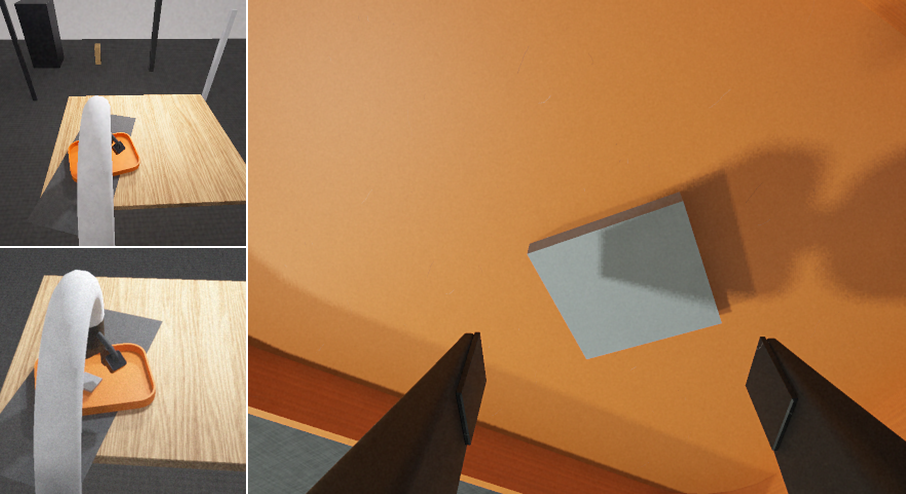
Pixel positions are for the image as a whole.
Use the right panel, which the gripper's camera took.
The range from the camera to the tray near <548, 141> is 5.0 inches.
The camera is separated from the tile near <627, 278> by 5.7 inches.
The spot at <336, 45> appears at a camera distance of 4.5 inches.
In this image, the depth of the spot at <732, 275> is roughly 5.9 inches.
Depth-wise, of the spot at <488, 312> and the spot at <282, 185>, the nearer is the spot at <282, 185>.
